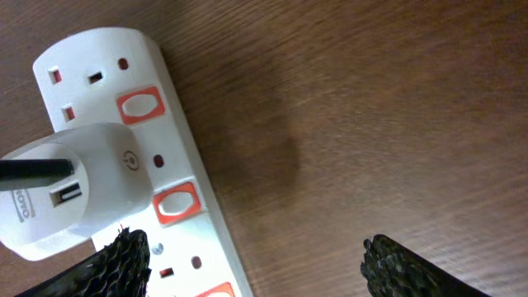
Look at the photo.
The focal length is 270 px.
Getting the fingertips onto the charger seen at (54, 214) requires moving 0.084 m to the left, 0.002 m up and 0.014 m forward.
